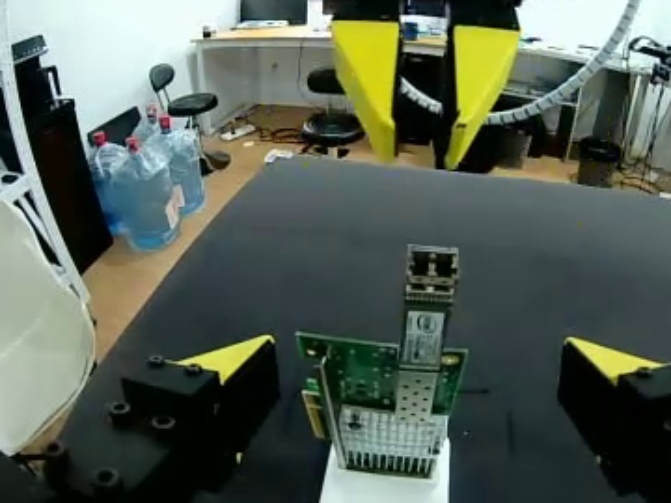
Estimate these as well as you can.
Question: From where this photo was taken, how far away is the optical module seen at (433, 274)? No need to be exact. Write numbers in words.
Answer: thirteen centimetres

Question: If I drew a straight line from the green board seen at (381, 399) to the optical module seen at (433, 274), how long would it be? No need to be exact. Write numbers in words.
Answer: seven centimetres

Question: Could you estimate how far the green board seen at (381, 399) is from the camera? No need to be exact. Write numbers in words.
Answer: seventeen centimetres

Question: In this picture, how far from the camera is pixel (209, 47)? No need to be exact. Write numbers in words.
Answer: two hundred thirty-five centimetres

Question: Find out if pixel (315, 405) is farther than 40 centimetres from the camera
(Y/N)
Answer: N

Question: Tell me how much more distant pixel (487, 135) is than pixel (312, 285). No need to be exact. Write numbers in words.
Answer: one hundred seventy-five centimetres

Question: Quick one: pixel (327, 481) nearer the lens than pixel (191, 82)? (Y/N)
Answer: Y

Question: Can you tell how far pixel (228, 23) is from the camera? No need to be exact. Write numbers in words.
Answer: two hundred sixty-eight centimetres

